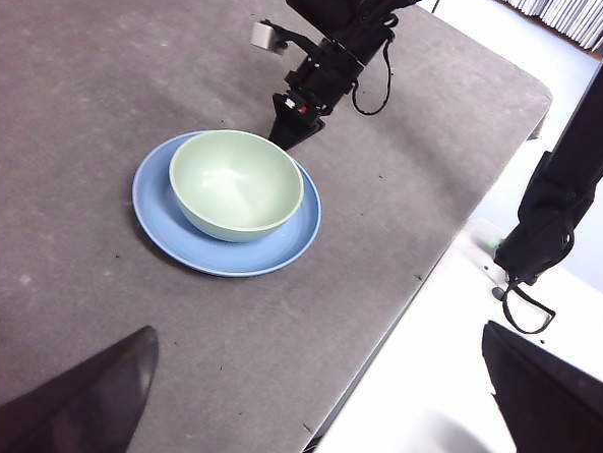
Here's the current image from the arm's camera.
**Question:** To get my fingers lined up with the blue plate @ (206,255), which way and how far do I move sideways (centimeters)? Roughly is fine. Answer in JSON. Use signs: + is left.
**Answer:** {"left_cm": 12}

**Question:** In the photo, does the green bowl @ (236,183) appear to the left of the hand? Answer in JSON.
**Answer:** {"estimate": true}

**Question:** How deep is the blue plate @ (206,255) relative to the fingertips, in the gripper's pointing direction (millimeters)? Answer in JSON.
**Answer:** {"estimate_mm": 335}

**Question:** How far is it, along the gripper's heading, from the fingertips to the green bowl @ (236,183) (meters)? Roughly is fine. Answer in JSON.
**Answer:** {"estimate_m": 0.42}

